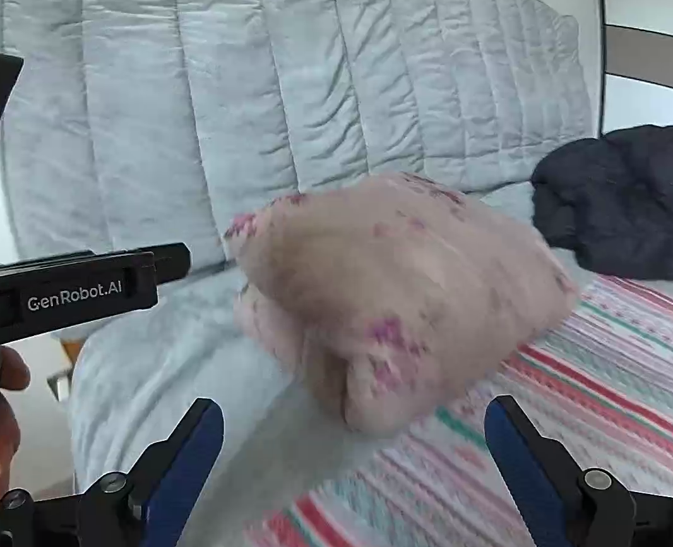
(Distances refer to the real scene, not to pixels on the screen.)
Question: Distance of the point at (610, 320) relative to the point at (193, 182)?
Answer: 580 millimetres

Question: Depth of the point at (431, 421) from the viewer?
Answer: 333 millimetres

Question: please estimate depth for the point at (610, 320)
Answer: 437 millimetres

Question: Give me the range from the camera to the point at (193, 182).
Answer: 455 millimetres

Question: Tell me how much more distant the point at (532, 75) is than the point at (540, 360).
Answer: 525 millimetres

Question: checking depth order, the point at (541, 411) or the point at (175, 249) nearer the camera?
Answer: the point at (175, 249)

